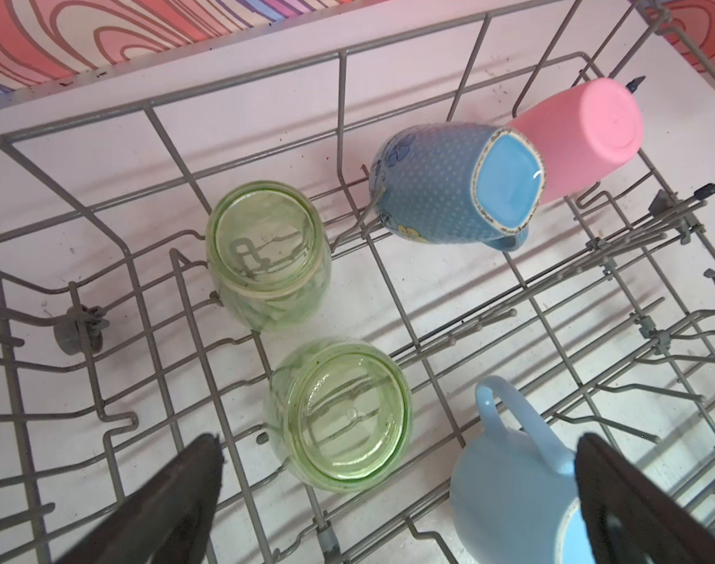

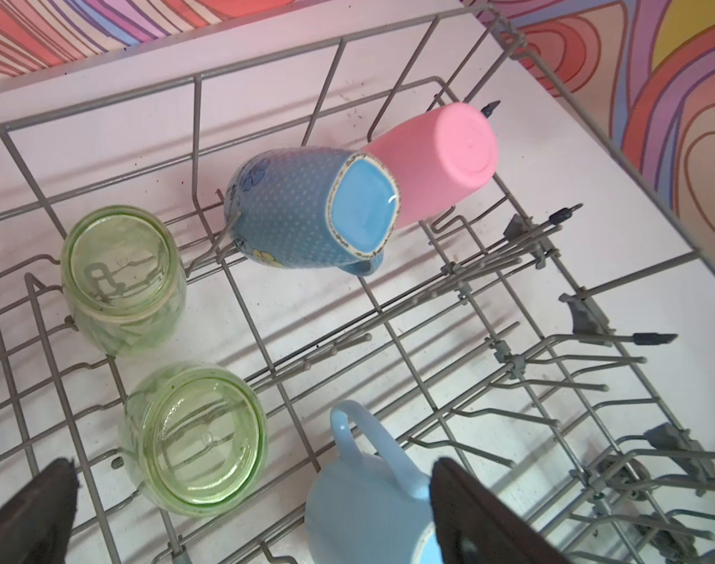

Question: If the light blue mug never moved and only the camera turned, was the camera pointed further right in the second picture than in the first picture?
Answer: yes

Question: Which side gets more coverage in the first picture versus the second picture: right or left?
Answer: left

